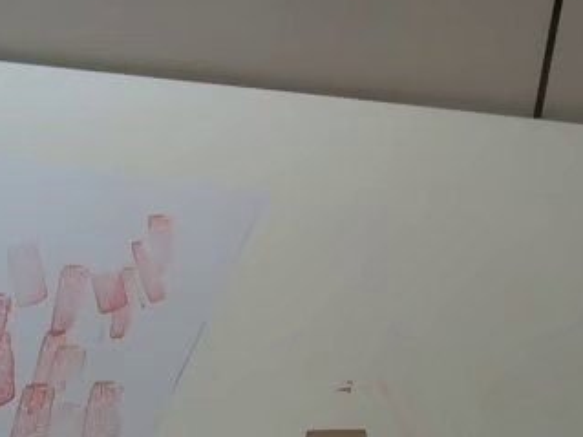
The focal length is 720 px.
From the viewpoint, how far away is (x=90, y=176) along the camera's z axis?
0.39 metres

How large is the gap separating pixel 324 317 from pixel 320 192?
3.26 inches

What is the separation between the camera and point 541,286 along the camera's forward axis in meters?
0.32

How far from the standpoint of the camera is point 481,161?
15.07 inches

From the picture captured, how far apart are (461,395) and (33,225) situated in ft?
0.72

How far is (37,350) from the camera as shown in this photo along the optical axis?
1.005 feet

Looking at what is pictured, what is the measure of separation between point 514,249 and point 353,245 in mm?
77

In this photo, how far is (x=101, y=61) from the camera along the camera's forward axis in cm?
47.1

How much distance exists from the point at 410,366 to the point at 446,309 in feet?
0.12

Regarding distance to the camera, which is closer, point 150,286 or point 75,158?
point 150,286

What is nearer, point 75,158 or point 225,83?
point 75,158

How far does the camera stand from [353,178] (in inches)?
14.93

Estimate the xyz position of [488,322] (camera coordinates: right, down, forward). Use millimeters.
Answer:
(86, 45, 303)

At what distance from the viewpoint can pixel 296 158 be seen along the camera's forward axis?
0.39 meters

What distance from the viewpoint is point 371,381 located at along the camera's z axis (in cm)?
28.3

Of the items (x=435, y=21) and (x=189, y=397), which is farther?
(x=435, y=21)

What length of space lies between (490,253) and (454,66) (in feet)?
0.43

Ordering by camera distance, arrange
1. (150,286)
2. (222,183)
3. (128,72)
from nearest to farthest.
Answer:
(150,286)
(222,183)
(128,72)

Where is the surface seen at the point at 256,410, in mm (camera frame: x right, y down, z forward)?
(-13, 74, 276)

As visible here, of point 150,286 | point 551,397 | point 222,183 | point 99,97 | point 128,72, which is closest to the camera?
point 551,397

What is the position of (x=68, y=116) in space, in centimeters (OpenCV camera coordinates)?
(-12.4, -5.6, 43.3)

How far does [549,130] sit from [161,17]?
233mm

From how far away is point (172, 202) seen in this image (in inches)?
14.72
